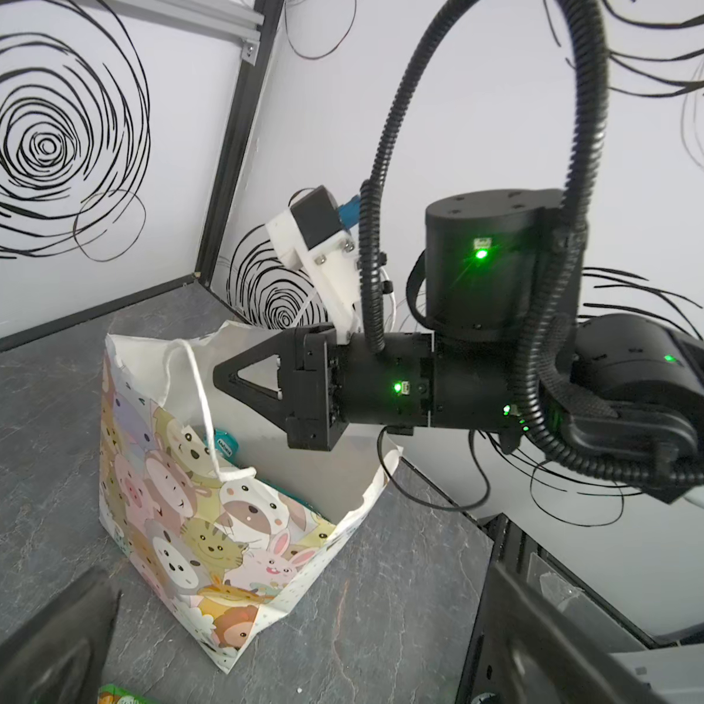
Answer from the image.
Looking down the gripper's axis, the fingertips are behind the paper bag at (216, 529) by 0.126 m.
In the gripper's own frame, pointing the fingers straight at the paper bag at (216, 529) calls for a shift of 0.057 m left and 0.130 m down.
